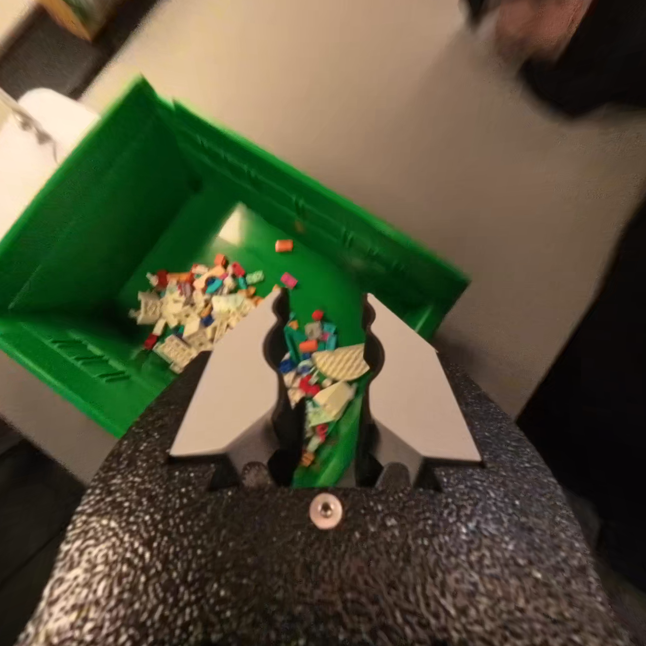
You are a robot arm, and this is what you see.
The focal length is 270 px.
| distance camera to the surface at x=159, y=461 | 6.1cm |
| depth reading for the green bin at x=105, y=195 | 21.9cm |
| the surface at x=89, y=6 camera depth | 29.7cm |
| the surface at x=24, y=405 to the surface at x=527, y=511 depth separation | 22.7cm |
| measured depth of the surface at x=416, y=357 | 9.2cm |
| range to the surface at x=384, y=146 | 29.4cm |
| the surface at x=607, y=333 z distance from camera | 26.7cm |
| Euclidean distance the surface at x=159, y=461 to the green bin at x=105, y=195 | 25.0cm |
